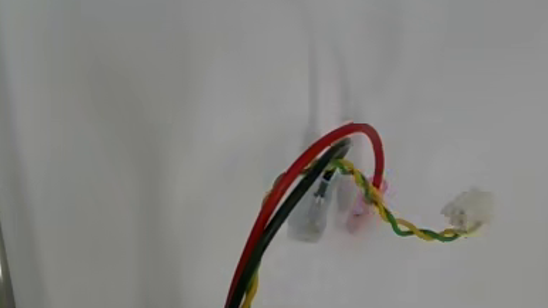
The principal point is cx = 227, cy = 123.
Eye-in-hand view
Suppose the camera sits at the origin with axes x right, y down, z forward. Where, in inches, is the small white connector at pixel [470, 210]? (2.5, 0.9, 5.8)
